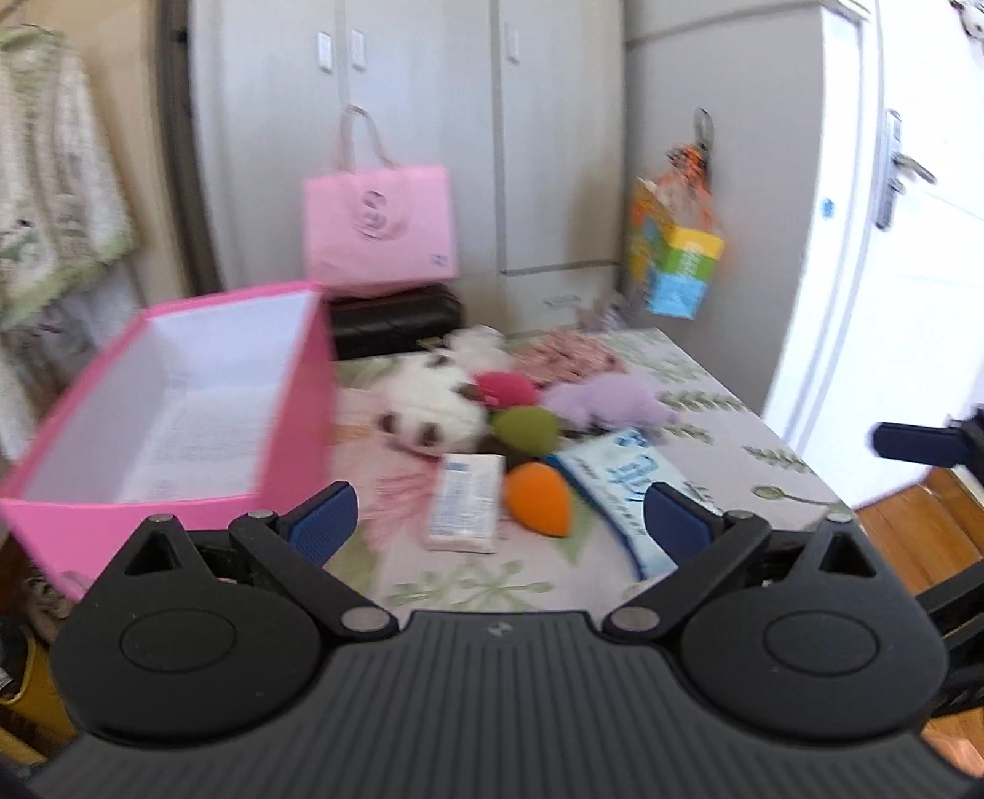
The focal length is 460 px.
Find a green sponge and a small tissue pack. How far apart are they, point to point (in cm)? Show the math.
Green sponge: pixel (526, 429), depth ≈ 34.9 cm
Small tissue pack: pixel (465, 512), depth ≈ 28.4 cm
Gap in the image plane ≈ 6.3 cm
Depth gap = 34.9 − 28.4 = 6.5 cm
Total distance = √(gap in the image plane² + depth gap²) = √(6.3² + 6.5²) = 9.1 cm
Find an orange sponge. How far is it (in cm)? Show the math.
Position in the image: (542, 499)
Edges: (538, 462), (538, 533)
Apparent size = 533 − 462 = 71 px
True size ≈ 4.7 cm
Depth = focal length × true size ÷ apparent size = 460 × 4.7 ÷ 71 = 30.5 cm
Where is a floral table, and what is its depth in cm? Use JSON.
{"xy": [708, 431], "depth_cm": 38.3}
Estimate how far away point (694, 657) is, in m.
0.05
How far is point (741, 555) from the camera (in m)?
0.07
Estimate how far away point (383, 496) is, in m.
0.33
